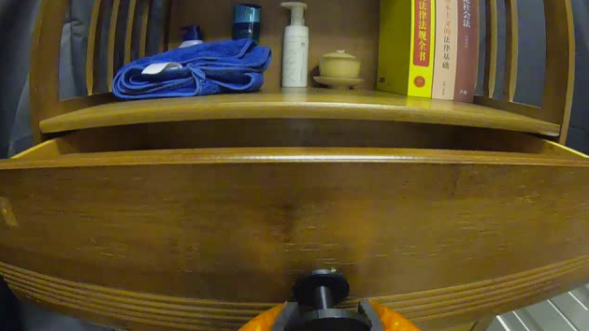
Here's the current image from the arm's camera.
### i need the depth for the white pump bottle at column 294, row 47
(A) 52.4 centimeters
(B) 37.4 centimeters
A

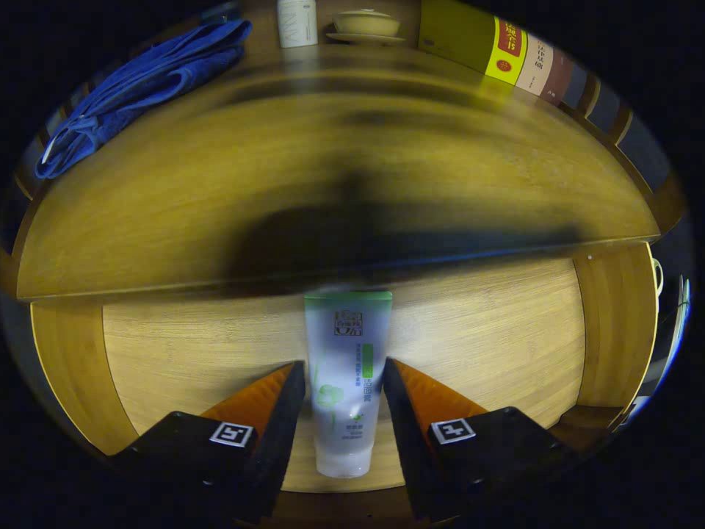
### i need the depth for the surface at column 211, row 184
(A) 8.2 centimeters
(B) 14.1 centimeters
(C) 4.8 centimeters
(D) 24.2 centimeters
B

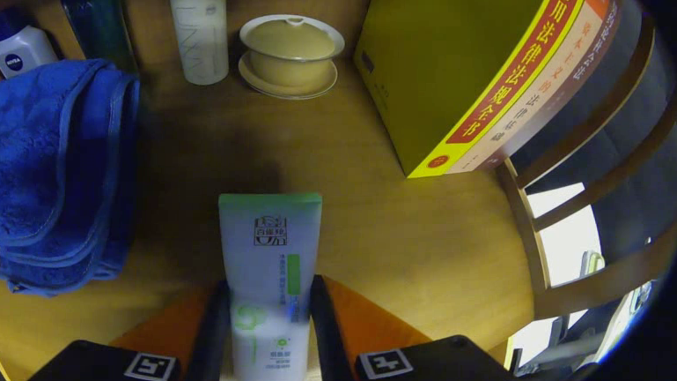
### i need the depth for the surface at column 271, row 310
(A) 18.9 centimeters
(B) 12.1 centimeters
B

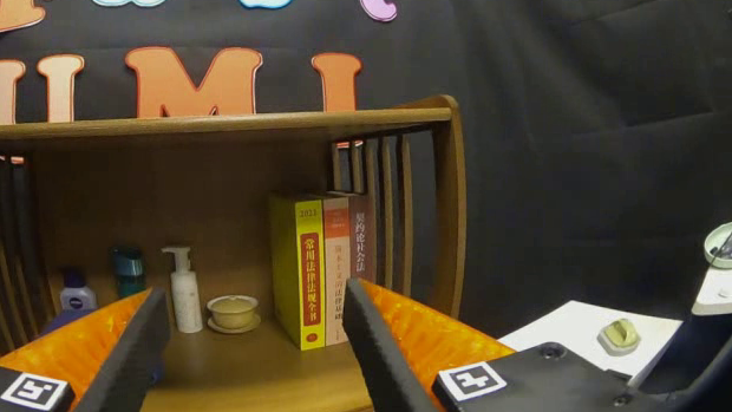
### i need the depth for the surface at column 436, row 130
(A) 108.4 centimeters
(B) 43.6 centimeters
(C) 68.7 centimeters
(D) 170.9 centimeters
B

